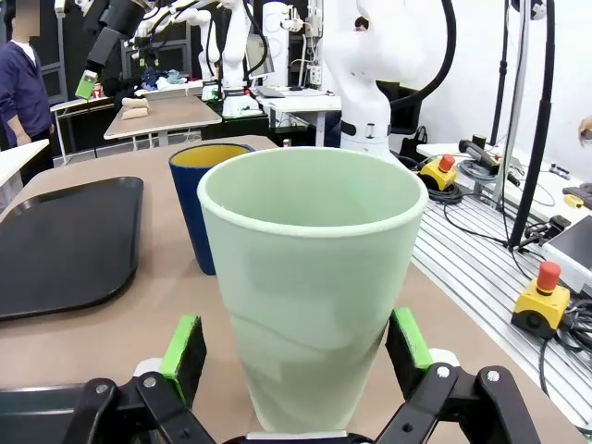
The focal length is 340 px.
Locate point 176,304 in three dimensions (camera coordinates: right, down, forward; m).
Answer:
(-0.110, 0.071, 0.290)

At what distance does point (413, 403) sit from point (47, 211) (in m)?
0.59

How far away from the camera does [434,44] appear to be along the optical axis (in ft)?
8.54

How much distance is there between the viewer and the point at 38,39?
2746 mm

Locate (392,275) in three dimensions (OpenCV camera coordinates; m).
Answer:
(0.031, 0.015, 0.103)

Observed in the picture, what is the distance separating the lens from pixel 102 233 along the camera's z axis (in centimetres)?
39.2

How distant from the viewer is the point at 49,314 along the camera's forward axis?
0.856 ft

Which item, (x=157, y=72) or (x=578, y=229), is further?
(x=157, y=72)

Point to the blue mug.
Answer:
(190, 203)

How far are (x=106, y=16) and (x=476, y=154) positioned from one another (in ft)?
3.26

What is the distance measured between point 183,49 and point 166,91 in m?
1.17

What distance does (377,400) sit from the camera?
0.677ft

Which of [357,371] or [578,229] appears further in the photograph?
[578,229]

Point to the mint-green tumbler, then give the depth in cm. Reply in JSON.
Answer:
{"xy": [309, 277], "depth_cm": 9.3}

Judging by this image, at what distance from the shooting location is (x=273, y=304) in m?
0.10

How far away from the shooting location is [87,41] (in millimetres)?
3225

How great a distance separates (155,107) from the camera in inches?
81.61

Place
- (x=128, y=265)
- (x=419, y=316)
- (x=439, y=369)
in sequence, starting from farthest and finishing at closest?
(x=128, y=265) > (x=419, y=316) > (x=439, y=369)

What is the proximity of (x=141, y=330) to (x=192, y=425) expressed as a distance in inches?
8.54
